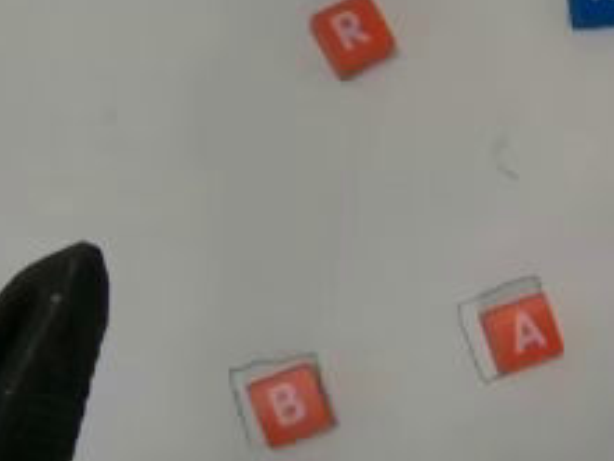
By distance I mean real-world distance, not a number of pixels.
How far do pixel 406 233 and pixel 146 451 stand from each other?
0.15 meters

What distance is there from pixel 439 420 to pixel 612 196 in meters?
0.14

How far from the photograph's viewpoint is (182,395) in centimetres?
40.5

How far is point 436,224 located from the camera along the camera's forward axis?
42.8 centimetres

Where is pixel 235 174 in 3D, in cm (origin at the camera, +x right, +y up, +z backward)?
(-3.2, 2.5, -42.8)

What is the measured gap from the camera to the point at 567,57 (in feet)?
1.48

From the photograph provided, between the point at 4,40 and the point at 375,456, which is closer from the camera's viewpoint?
the point at 375,456

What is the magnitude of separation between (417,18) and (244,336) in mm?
177

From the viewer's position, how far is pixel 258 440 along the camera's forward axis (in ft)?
1.32

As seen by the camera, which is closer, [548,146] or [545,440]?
[545,440]

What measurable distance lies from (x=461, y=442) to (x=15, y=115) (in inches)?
10.01

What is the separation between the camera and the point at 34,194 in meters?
0.42

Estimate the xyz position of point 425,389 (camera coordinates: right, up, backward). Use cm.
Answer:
(5.5, -7.4, -41.1)

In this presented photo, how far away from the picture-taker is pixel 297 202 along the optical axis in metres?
0.43

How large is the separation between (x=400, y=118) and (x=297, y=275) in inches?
3.60

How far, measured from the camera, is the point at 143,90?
43.4 cm

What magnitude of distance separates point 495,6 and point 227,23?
0.13 meters

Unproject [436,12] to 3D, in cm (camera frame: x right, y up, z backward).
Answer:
(6.5, 10.6, -45.1)

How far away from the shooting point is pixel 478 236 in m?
0.43

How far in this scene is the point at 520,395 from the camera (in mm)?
413
